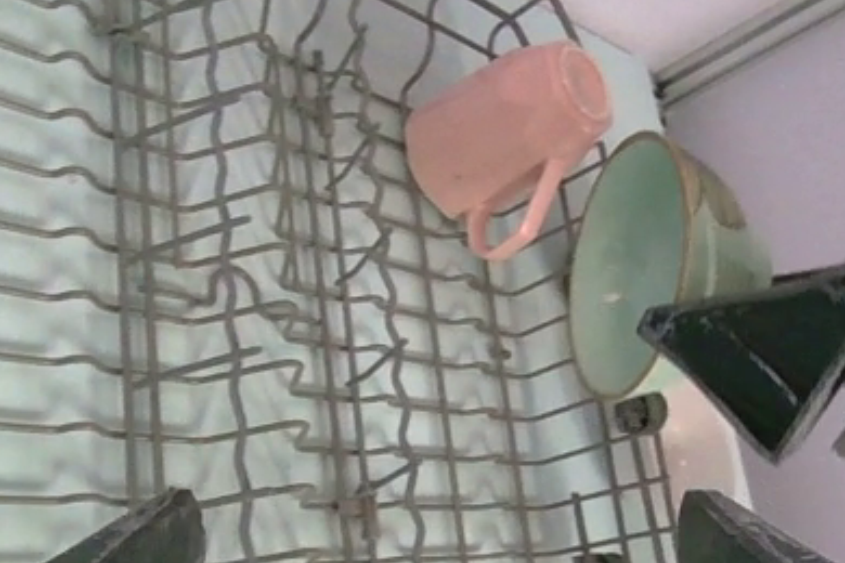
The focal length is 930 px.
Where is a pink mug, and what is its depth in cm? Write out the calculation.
Pixel: (505, 131)
Edges: (436, 202), (602, 81)
Size in the image = sqrt((602 - 436)^2 + (202 - 81)^2) = 205 px
True size: about 12.2 cm
Depth = focal length * true size / size in the image = 930 * 12.2 / 205 = 55.3 cm
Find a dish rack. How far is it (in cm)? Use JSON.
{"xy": [66, 271], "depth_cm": 40.4}
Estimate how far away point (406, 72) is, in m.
0.61
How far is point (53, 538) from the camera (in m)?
0.37
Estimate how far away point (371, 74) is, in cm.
58.8
